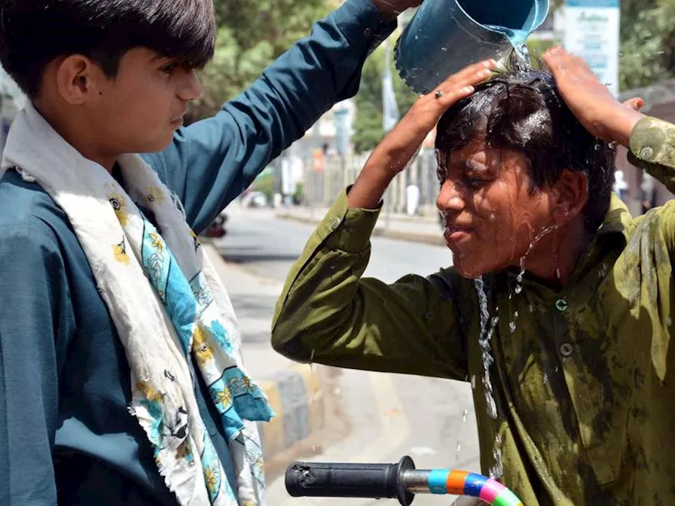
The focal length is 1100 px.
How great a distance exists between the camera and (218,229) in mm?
22946

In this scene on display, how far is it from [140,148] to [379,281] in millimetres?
466

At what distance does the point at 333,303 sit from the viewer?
1.80 m

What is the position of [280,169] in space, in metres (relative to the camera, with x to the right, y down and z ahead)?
(-3.52, -5.21, 68.45)

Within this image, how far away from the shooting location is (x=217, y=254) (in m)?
18.7

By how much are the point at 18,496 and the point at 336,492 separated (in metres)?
0.46

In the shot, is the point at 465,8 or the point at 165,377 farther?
the point at 465,8

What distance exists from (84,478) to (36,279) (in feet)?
1.03

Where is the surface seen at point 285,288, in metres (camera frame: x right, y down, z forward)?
(-0.09, 0.06, 1.85)

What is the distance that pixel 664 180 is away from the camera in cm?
155

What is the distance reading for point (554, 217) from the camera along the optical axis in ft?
5.67

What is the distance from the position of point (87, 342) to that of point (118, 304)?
72 millimetres

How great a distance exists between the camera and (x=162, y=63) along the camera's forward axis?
1.68 metres

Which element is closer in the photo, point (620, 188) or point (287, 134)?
point (287, 134)

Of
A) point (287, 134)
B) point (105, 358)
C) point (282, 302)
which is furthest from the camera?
point (287, 134)

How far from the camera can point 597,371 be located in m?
1.69

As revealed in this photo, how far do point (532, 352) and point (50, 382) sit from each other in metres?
0.74

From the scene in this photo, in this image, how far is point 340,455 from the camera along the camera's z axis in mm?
5574

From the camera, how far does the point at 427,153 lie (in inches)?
1564

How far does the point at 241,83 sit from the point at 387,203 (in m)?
27.7

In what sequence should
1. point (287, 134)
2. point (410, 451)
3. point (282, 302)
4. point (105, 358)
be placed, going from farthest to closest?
point (410, 451), point (287, 134), point (282, 302), point (105, 358)

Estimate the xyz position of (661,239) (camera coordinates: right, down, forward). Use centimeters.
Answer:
(50, -2, 168)
